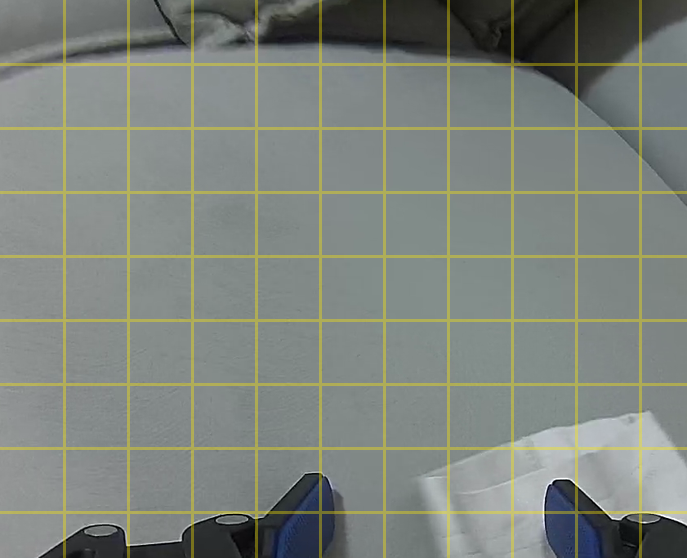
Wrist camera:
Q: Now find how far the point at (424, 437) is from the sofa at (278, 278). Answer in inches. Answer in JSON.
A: {"answer_in": 3.0}
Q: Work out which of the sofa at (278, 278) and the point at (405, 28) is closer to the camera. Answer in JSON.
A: {"answer": "sofa at (278, 278)"}
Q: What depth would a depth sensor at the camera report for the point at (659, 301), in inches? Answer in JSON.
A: {"answer_in": 13.3}
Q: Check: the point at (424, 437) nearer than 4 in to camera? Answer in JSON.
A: {"answer": false}
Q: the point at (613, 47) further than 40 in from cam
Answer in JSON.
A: {"answer": false}
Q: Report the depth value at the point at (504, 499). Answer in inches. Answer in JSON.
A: {"answer_in": 7.3}
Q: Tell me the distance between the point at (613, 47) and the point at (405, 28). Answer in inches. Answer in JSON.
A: {"answer_in": 9.1}
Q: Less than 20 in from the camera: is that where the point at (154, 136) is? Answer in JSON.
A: {"answer": true}
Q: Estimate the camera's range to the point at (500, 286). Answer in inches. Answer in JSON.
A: {"answer_in": 10.8}
